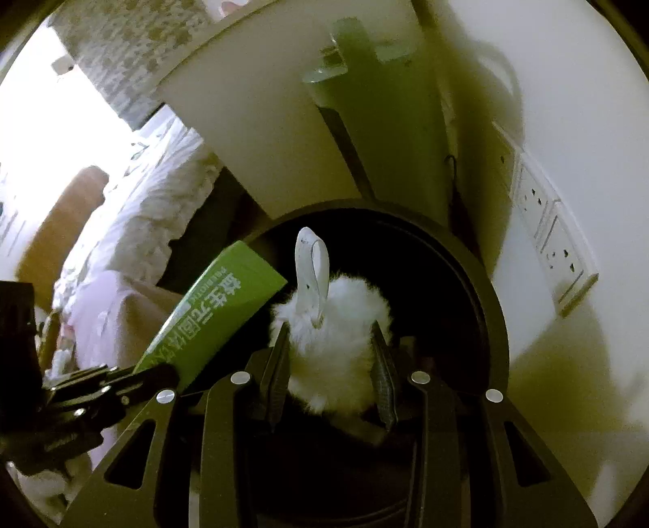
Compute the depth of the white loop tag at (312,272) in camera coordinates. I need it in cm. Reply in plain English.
The white loop tag at (312,272) sits about 11.5 cm away.

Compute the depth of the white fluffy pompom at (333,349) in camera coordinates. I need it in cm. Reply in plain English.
The white fluffy pompom at (333,349) sits about 11.6 cm away.

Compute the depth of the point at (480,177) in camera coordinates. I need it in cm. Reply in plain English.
The point at (480,177) sits about 41.7 cm away.

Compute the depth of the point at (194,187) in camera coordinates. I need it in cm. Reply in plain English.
The point at (194,187) sits about 77.3 cm away.

